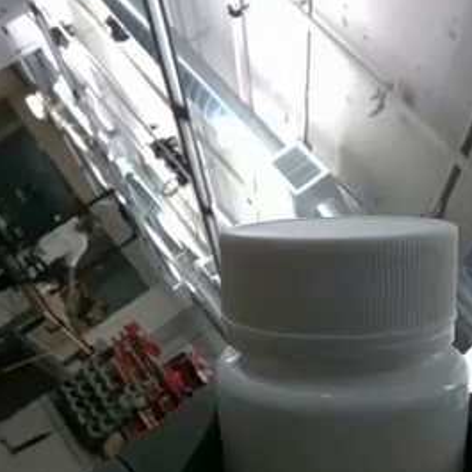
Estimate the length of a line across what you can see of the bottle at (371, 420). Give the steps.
Real size ≈ 3.6 cm
Edge pixels: (219, 420), (467, 420)
Size in the image = 467 − 219 = 248 px
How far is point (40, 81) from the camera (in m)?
5.259
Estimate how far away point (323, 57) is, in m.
3.506
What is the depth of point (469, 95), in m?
2.675
